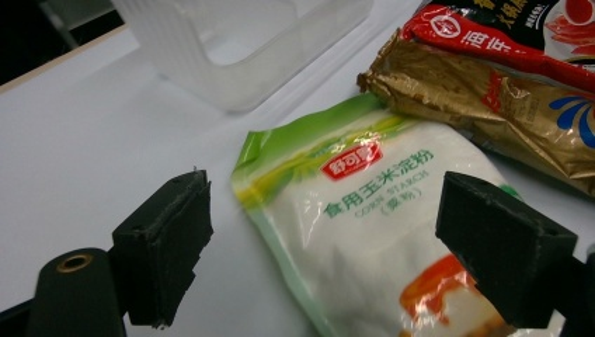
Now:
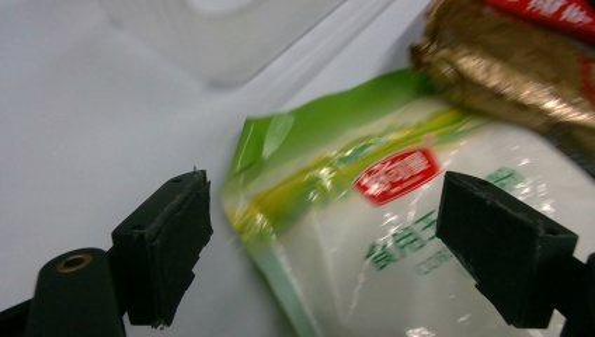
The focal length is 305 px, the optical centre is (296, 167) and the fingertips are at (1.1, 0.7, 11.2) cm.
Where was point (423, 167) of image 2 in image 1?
[369, 155]
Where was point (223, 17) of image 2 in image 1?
[232, 67]
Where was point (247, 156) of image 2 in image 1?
[249, 156]
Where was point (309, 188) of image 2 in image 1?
[289, 173]
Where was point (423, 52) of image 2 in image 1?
[368, 77]
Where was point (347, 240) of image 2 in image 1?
[312, 202]
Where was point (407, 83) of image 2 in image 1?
[367, 102]
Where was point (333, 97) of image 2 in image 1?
[313, 115]
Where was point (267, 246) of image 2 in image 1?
[260, 211]
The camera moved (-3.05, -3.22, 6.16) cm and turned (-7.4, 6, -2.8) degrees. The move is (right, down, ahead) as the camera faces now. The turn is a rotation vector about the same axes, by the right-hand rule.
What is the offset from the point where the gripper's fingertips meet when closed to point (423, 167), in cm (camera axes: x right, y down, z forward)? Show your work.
Match in image 1: (369, 155)
Lens distortion: small
With the camera's turn undone = (369, 155) rotated by (7.4, -6, 2.8) degrees = (338, 119)
Shift in x = 338 − 423 = -85 px
Pixels from centre = 338 − 296 = 42 px
Depth = (focal length × move right − pixels from centre × move ahead) ÷ shift = (305 × (-3.05) − 42 × 6.16) ÷ (-85) = (-930.25 − 258.72) ÷ (-85) = -1188.97 ÷ (-85) = 14.0 cm
Right of the camera = (x − centre x) × depth ÷ focal length = (423 − 296) × 14.0 ÷ 305 = 5.8 cm
Down from the camera = (y − centre y) × depth ÷ focal length = (167 − 167) × 14.0 ÷ 305 = 0.0 cm
Offset = (right, down, depth) − fingertips = (5.8, 0.0, 14.0) − (1.1, 0.7, 11.2) = (4.7, -0.7, 2.8) cm
Would the fingertips close on that exact spot? no
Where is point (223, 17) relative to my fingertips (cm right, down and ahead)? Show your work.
Match in image 1: (232, 67)
Lens distortion: small
With the camera's turn undone = (232, 67) rotated by (7.4, -6, 2.8) degrees = (200, 13)
Shift in x = 200 − 223 = -23 px
Pixels from centre = 200 − 296 = -96 px
Depth = (focal length × move right − pixels from centre × move ahead) ÷ shift = (305 × (-3.05) − (-96) × 6.16) ÷ (-23) = (-930.25 − (-591.36)) ÷ (-23) = -338.89 ÷ (-23) = 14.7 cm
Right of the camera = (x − centre x) × depth ÷ focal length = (223 − 296) × 14.7 ÷ 305 = -3.5 cm
Down from the camera = (y − centre y) × depth ÷ focal length = (17 − 167) × 14.7 ÷ 305 = -7.2 cm
Offset = (right, down, depth) − fingertips = (-3.5, -7.2, 14.7) − (1.1, 0.7, 11.2) = (-4.6, -7.9, 3.5) cm
Would the fingertips close on that exact spot? no
